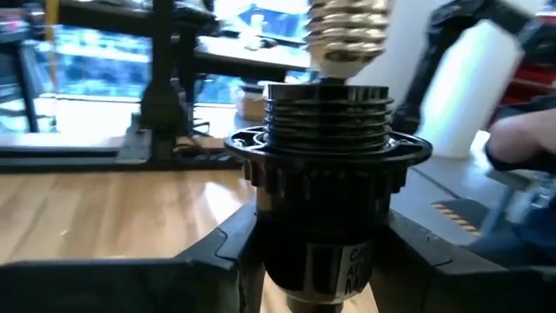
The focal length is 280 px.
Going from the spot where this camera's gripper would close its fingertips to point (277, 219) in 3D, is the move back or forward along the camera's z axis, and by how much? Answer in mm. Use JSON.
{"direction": "back", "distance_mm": 34}

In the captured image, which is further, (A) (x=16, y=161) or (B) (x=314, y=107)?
(A) (x=16, y=161)

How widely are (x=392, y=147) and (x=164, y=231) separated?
0.414 meters

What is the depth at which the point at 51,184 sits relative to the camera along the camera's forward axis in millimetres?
473

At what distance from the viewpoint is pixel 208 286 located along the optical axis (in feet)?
0.145

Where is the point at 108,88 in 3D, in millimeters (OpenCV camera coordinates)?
(-1732, -710, 2804)

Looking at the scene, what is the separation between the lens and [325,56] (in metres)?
0.067

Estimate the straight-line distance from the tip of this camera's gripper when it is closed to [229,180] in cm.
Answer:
48.6

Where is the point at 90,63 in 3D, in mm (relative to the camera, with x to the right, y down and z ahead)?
(-1817, -917, 2667)

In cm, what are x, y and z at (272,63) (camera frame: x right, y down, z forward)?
(-2.5, -29.6, 87.7)

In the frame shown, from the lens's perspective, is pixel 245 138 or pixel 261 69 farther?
pixel 261 69

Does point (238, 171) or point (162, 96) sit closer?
point (162, 96)

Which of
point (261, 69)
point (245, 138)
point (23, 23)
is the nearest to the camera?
point (245, 138)

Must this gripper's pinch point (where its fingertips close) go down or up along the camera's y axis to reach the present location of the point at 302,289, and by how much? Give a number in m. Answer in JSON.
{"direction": "down", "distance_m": 0.018}

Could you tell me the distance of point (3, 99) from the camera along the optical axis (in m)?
1.863

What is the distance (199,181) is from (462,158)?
3.156 meters

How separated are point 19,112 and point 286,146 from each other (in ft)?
8.420

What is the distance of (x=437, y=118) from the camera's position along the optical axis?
9.045ft

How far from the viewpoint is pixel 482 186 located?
239.3 cm

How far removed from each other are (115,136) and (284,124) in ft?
2.233

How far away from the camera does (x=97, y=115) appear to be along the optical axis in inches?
98.33

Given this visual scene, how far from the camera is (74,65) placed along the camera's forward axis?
2.622m

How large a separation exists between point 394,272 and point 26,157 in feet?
2.166

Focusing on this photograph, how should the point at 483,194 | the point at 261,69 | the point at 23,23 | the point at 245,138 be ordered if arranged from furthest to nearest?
the point at 483,194 → the point at 23,23 → the point at 261,69 → the point at 245,138

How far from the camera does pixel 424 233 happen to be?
7.1 cm

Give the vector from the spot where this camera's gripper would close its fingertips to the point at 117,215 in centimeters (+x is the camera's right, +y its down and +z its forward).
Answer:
(-26.3, 6.8, 32.4)

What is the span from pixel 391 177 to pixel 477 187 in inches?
110.98
